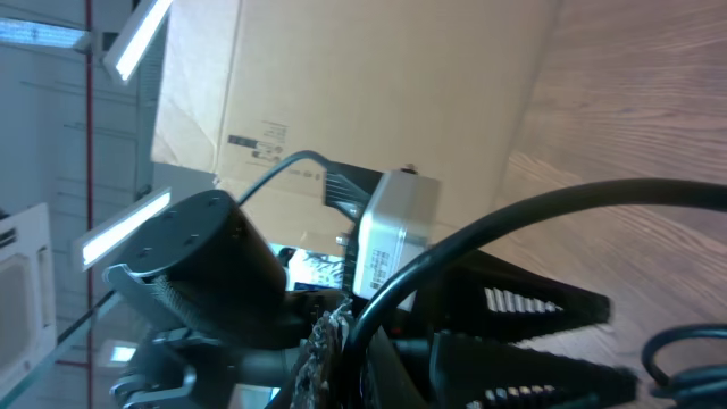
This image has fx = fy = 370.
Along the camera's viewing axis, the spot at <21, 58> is 2577 mm out.
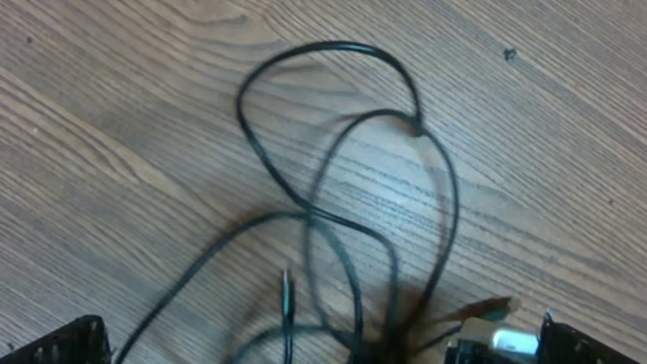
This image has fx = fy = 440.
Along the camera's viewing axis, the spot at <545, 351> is 93 mm out.
